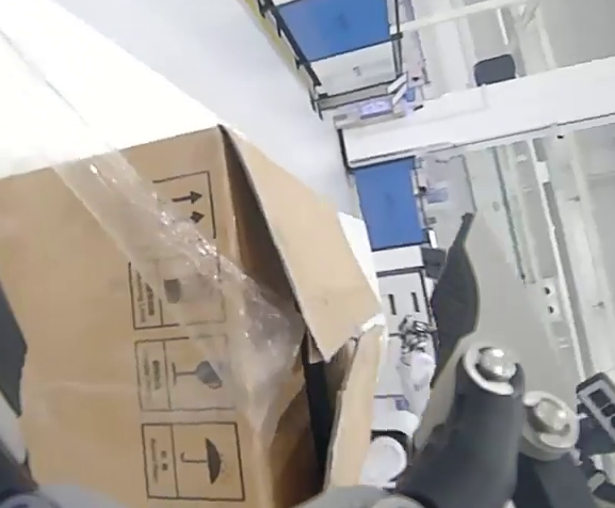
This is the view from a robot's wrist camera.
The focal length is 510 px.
**Tell me the distance from the camera to the point at (243, 208). (in inches) Leave out the unit.**
9.5

**Depth estimate for the point at (110, 0), please. (in inches) Leave out the unit.**
68.6

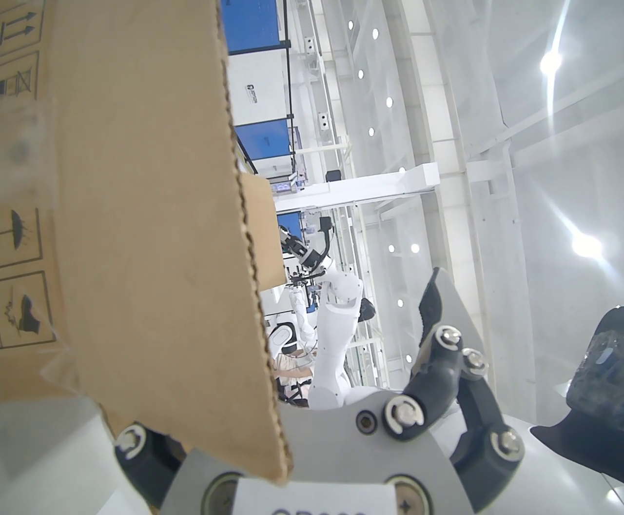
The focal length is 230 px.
**Tell me the distance from the camera to the point at (469, 256). (in inches) Leave out the unit.**
195.7

**Depth estimate for the point at (274, 106), please. (in inches) Leave out the unit.**
133.7

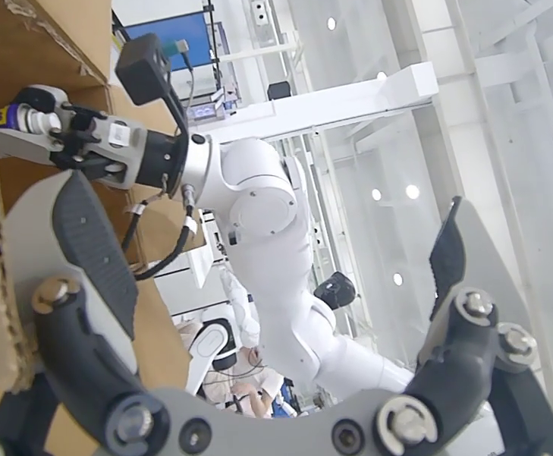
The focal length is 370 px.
**Tell me the distance from the camera to the point at (149, 28). (in inches) Leave out the unit.**
148.2

**Depth estimate for the point at (129, 2), please. (in inches) Leave out the unit.**
129.5

